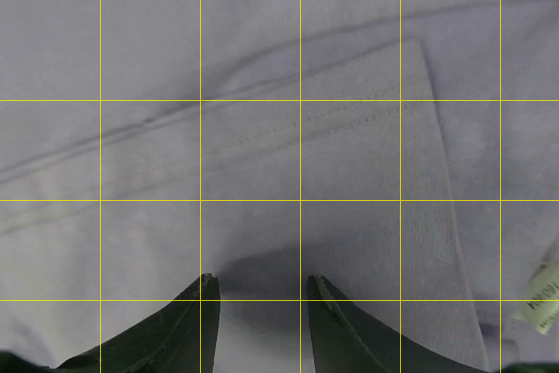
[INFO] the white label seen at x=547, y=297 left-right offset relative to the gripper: Right by 0.11 m
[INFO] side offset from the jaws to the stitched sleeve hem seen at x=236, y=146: Left by 0.01 m
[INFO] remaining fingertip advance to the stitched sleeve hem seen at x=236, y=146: 0.05 m
